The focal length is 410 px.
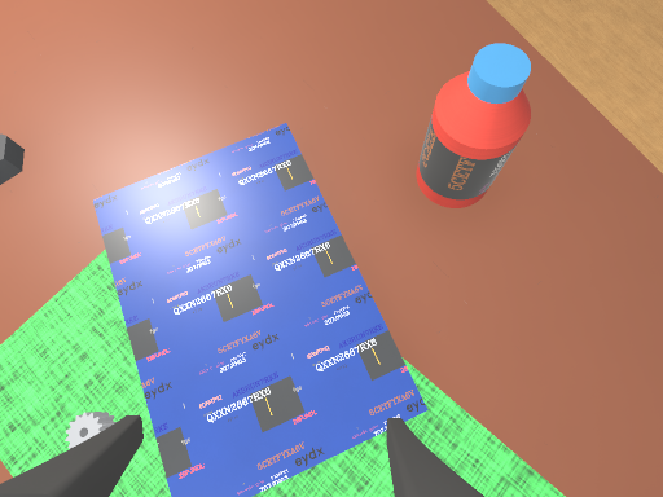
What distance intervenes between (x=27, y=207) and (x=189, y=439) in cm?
23.8

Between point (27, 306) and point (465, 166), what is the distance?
0.33 meters

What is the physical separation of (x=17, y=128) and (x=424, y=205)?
14.34 inches

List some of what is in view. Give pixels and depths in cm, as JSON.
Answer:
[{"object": "bottle", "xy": [475, 127], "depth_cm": 24.0}, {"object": "gear", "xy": [87, 426], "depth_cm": 26.4}, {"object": "book", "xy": [249, 320], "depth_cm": 28.3}]

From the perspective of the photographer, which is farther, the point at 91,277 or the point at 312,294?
the point at 91,277

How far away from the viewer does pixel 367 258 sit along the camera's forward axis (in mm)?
313

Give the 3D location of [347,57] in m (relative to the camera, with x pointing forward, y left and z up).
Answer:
(0.379, -0.015, 0.175)

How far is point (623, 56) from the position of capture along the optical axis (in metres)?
1.51

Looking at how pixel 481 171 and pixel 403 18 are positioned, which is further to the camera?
pixel 403 18

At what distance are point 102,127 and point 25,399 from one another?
22.6 cm

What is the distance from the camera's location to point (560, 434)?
26.6cm

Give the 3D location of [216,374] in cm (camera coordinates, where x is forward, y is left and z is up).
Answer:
(27.1, 7.5, -8.3)

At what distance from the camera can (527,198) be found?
1.058 ft

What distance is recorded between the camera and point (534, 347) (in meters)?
0.28

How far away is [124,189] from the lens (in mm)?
323

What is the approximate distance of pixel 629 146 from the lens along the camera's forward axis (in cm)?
33.4

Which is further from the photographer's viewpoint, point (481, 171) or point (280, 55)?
point (280, 55)

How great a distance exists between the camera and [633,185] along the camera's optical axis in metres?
0.32
